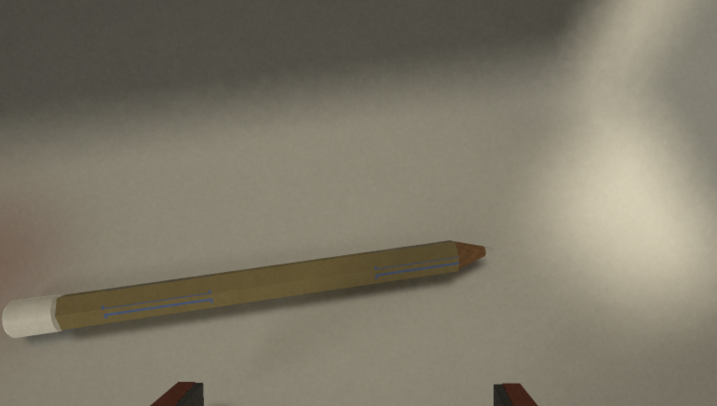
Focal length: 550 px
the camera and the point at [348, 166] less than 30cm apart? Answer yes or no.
Yes.
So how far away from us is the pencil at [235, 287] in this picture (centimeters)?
14.8cm.
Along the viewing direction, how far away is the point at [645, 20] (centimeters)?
21.5cm.
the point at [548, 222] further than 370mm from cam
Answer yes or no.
No.
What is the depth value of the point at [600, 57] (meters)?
0.204m.
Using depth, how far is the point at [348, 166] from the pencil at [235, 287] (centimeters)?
5.5cm.
